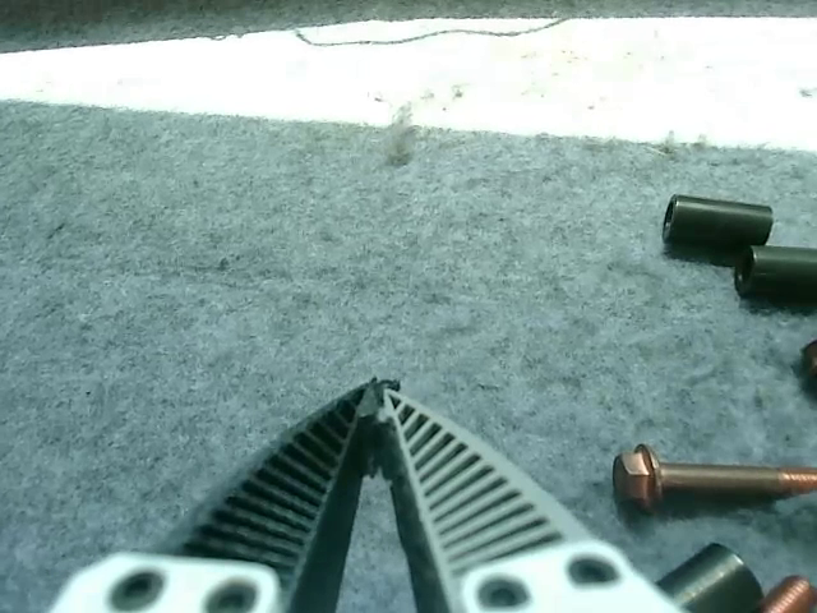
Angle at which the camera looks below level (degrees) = 58
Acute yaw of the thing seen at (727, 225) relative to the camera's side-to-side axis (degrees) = 16
